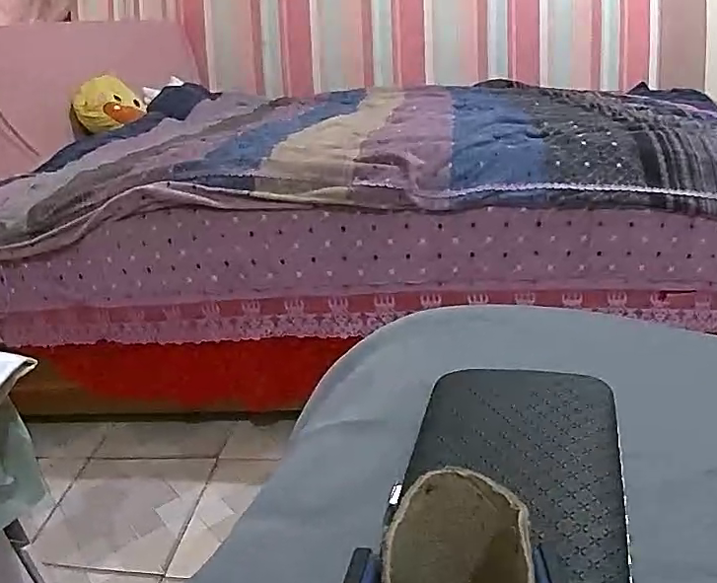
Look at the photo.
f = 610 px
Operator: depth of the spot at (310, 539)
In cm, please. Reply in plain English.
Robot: The estimated depth of the spot at (310, 539) from the camera is 21.2 cm.
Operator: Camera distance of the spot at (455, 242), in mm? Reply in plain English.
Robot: In this image, the depth of the spot at (455, 242) is roughly 954 mm.
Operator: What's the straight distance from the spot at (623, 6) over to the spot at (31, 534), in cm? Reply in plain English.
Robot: Straight-line distance, the spot at (623, 6) to the spot at (31, 534): 299.0 cm.
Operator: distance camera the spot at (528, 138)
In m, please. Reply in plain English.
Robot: The camera is separated from the spot at (528, 138) by 0.998 m.
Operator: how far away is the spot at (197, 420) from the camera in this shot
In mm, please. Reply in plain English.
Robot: The spot at (197, 420) sits 1263 mm from the camera.
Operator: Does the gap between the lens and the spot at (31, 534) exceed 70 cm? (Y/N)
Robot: Y
